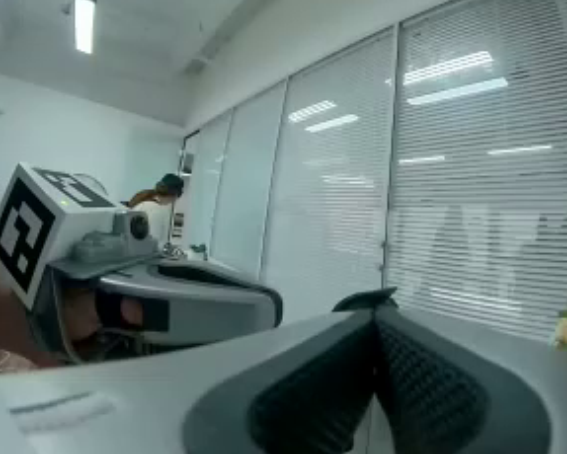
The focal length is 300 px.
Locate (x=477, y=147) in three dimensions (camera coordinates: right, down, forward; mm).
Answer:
(748, -295, 971)

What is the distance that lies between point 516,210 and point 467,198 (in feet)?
0.67

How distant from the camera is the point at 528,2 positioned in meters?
0.72

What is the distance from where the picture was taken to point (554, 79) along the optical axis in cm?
68.9

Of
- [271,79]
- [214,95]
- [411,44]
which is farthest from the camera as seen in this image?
[214,95]

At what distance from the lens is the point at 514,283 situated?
84.8 centimetres

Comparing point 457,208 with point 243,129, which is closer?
point 457,208

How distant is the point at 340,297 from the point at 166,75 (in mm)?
4568

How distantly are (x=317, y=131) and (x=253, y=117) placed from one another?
1.06m

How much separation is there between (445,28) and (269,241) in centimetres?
177.8

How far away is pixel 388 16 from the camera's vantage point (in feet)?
4.55

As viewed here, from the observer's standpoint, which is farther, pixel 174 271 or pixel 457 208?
pixel 457 208

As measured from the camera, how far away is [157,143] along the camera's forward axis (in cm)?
458.9

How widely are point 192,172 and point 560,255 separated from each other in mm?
4105

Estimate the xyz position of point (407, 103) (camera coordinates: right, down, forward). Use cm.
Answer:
(58.5, -59.1, 126.7)

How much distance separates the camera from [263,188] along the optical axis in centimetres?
237.7

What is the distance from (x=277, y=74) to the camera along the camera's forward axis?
95.56 inches

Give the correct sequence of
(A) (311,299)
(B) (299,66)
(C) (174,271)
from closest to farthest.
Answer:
(C) (174,271) → (A) (311,299) → (B) (299,66)

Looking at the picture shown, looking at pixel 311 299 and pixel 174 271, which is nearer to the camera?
pixel 174 271

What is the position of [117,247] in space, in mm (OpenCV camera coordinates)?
(-113, 17, 207)

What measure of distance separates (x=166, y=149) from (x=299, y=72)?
3186 mm

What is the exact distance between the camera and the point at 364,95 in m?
1.52

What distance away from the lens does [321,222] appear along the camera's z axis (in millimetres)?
1753
